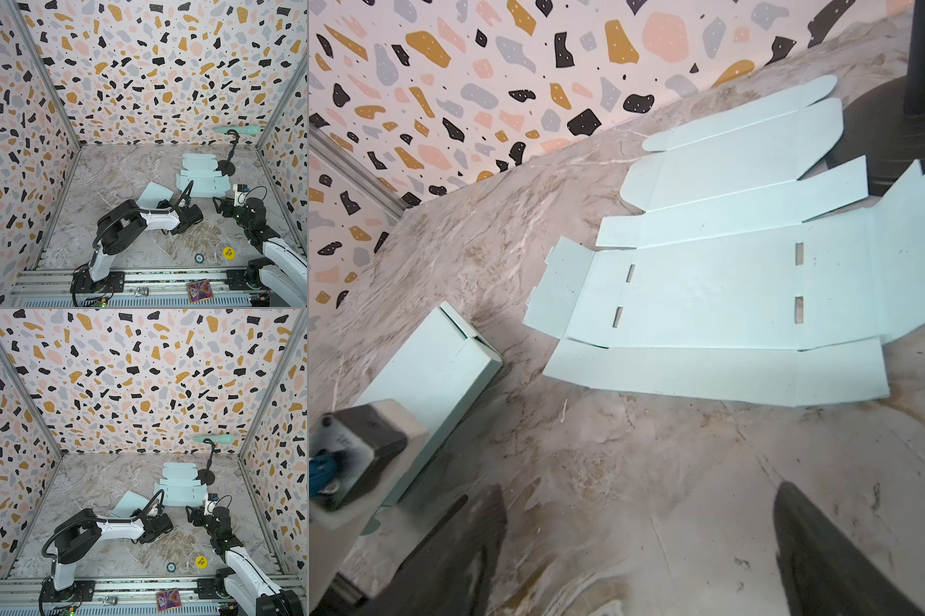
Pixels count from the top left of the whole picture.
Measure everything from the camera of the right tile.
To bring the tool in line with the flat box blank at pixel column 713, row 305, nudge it right.
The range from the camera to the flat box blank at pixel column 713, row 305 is 0.262 meters.
